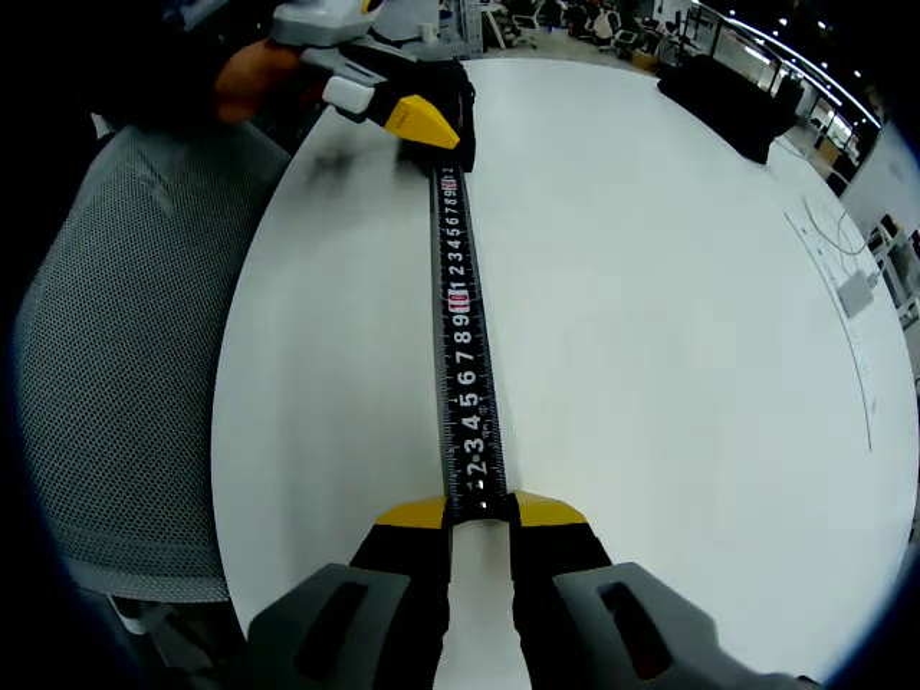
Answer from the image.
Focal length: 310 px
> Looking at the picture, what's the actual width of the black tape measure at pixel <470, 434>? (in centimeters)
2.4cm
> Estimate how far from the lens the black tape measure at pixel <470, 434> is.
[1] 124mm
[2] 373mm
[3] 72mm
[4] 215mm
1
